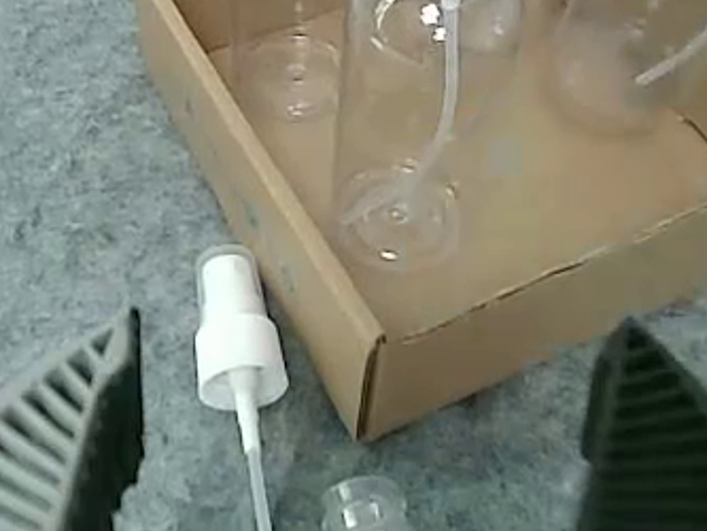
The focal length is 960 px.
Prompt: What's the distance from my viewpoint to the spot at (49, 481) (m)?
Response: Looks like 0.096m.

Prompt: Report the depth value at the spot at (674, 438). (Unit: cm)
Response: It's roughly 10.4cm from the lens.

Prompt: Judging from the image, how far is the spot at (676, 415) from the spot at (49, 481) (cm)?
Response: I'd say 6.5cm.

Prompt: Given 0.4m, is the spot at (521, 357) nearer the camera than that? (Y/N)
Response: Y

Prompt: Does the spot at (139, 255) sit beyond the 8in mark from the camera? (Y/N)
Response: Y

